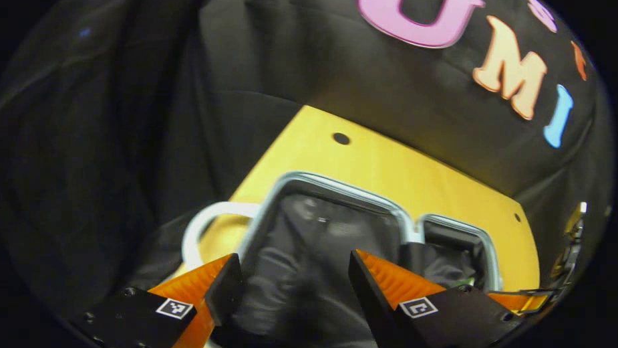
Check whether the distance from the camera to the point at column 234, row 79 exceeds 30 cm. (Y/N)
Y

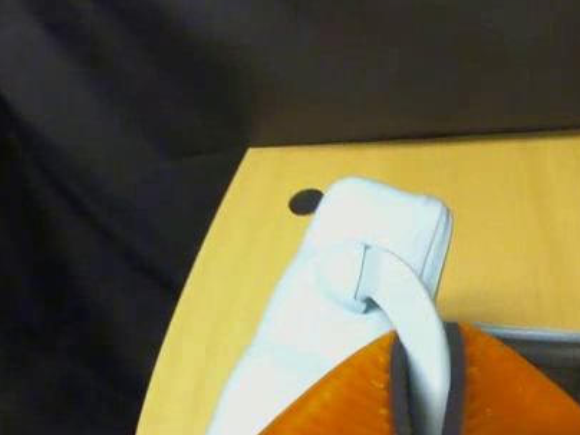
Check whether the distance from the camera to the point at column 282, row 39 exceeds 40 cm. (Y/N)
Y

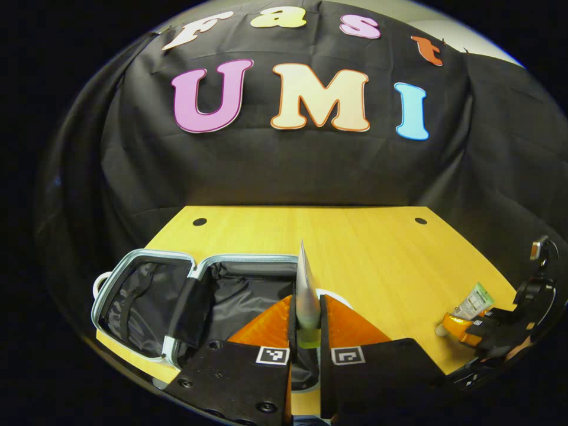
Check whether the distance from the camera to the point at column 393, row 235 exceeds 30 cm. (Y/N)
Y

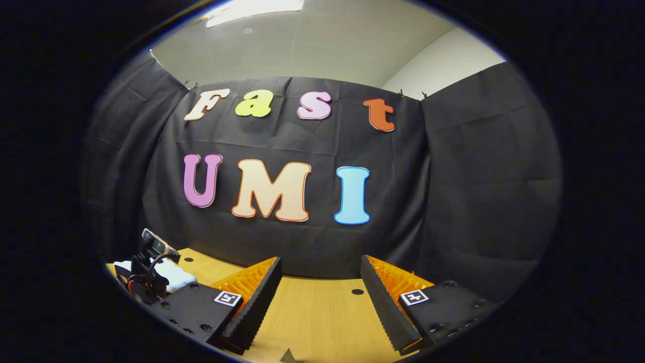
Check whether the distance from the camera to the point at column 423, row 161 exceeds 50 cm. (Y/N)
Y

